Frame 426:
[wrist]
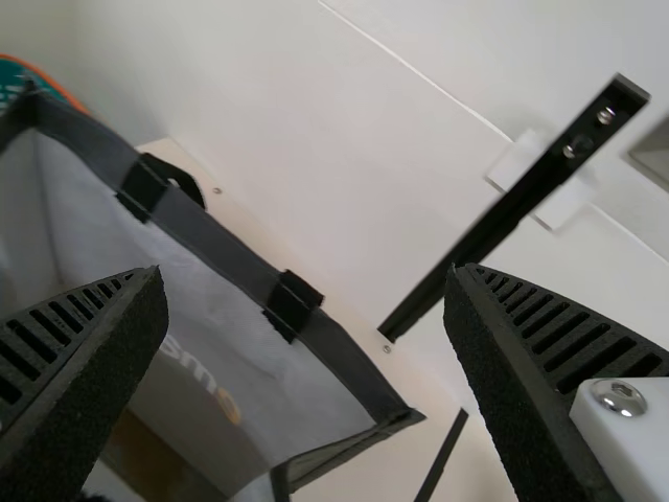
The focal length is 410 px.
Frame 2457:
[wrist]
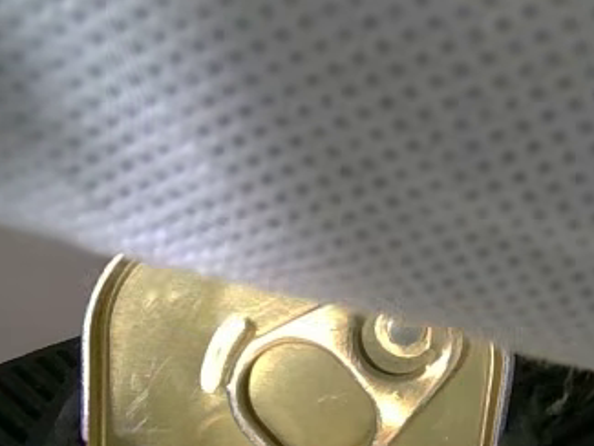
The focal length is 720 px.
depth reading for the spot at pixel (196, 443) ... 3.7 in
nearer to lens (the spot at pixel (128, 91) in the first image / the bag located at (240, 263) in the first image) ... the bag located at (240, 263) in the first image
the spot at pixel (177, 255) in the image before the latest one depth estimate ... 9.8 in
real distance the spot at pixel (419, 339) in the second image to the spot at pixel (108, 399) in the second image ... 1.6 in
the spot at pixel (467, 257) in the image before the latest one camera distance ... 22.2 in
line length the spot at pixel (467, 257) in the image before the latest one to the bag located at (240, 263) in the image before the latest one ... 16.0 in
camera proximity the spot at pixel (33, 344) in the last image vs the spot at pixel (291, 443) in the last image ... the spot at pixel (291, 443) in the last image
